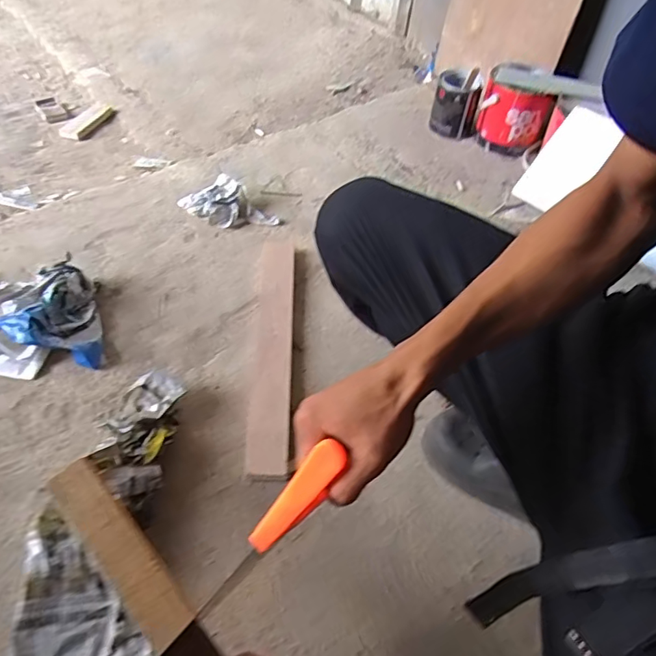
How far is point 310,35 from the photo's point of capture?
6.012 ft

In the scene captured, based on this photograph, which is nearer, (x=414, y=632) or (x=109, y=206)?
(x=414, y=632)

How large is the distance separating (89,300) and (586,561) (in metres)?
0.777

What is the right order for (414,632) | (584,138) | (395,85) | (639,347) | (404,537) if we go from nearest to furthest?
(639,347) < (414,632) < (404,537) < (584,138) < (395,85)

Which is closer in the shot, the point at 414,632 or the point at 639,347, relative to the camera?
the point at 639,347

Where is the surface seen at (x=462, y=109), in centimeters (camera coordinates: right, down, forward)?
(32.7, -53.1, 124.6)

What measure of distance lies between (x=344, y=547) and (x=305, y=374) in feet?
0.871

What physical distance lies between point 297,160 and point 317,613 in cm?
93.8

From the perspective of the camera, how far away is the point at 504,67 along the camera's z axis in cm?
122.4

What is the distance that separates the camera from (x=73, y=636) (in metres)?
0.553

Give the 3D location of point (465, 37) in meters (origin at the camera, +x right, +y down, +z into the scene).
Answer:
(0.374, -0.792, 1.396)

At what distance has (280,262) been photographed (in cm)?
96.5

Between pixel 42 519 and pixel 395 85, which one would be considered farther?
pixel 395 85

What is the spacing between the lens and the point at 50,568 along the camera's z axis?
1.845 ft

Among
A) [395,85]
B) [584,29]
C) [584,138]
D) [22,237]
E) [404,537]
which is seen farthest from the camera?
[395,85]

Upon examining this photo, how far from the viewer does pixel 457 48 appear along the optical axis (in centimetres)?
141.9

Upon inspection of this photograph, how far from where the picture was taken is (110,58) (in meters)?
1.547

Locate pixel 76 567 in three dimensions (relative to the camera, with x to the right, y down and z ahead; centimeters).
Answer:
(-27.8, 26.6, 56.8)

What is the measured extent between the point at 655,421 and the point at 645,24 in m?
0.288

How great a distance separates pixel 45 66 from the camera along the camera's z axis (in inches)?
59.39

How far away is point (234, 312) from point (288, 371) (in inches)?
6.15

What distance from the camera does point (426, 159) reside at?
1.233 metres

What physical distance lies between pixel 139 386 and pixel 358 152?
798 mm
